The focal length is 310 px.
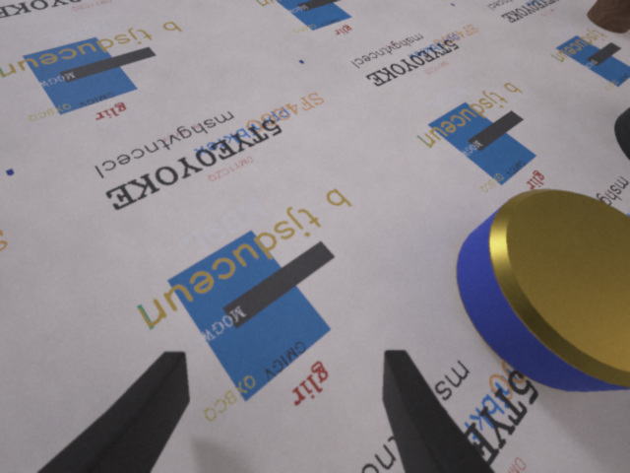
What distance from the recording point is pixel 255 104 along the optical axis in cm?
19.5

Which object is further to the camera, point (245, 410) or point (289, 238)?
point (289, 238)

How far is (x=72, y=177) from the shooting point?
154mm

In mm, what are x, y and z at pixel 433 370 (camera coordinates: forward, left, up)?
(131, -50, -56)

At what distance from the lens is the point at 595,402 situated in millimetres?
133

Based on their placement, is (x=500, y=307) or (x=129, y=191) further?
(x=129, y=191)

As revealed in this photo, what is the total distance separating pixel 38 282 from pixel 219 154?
3.89 inches

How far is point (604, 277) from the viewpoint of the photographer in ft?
0.400

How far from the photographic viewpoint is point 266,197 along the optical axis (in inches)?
6.40

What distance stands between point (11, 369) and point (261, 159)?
0.447 ft

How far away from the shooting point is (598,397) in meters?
0.134

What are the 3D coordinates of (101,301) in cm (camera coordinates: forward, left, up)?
(12.8, 8.8, -2.7)

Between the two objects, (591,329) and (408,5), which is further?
(408,5)

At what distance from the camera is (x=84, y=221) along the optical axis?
0.144 metres

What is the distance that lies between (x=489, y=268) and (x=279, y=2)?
26.3 centimetres

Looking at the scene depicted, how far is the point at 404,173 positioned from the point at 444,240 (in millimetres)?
46

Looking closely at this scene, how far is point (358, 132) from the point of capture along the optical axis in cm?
19.4
